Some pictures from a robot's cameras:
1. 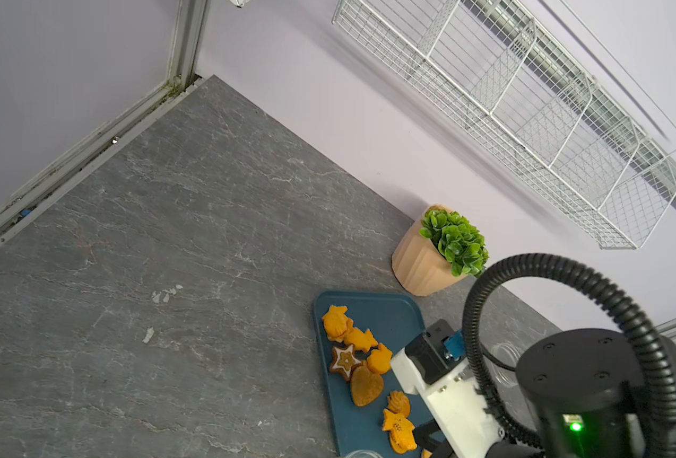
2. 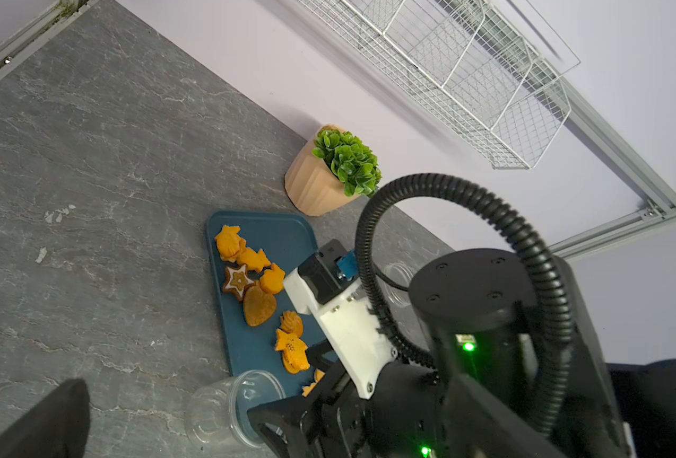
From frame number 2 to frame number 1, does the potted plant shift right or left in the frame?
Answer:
right
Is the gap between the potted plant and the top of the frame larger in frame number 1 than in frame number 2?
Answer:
yes
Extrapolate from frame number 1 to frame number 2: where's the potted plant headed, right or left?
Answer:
left
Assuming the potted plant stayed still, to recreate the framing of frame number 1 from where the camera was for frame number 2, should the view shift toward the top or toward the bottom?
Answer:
toward the top
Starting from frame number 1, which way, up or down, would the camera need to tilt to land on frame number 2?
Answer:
down
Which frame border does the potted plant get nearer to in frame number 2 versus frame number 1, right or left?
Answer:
left
